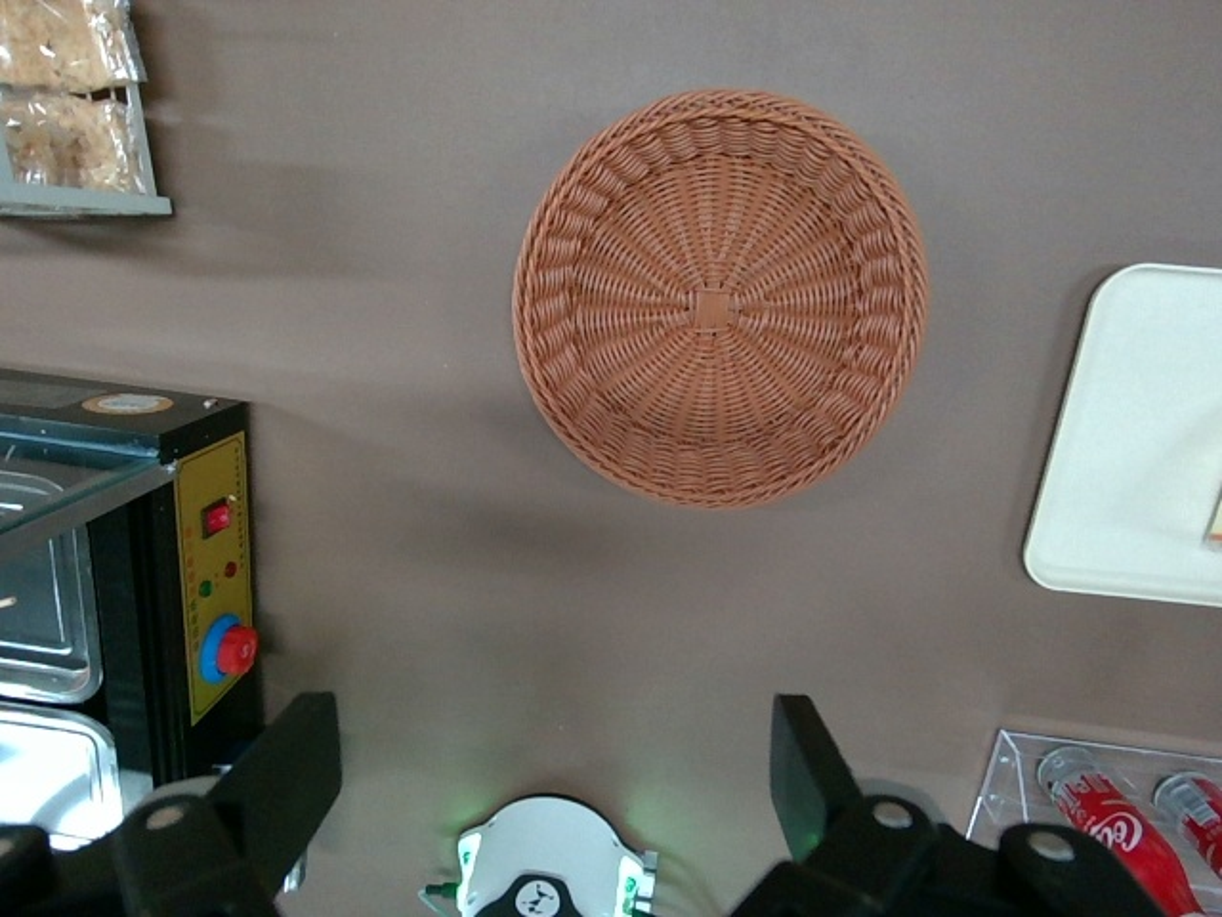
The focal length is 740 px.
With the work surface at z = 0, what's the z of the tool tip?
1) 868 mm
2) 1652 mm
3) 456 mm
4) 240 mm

3) 456 mm

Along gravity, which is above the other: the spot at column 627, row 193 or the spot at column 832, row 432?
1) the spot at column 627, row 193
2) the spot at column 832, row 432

2) the spot at column 832, row 432

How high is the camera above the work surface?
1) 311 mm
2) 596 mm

2) 596 mm

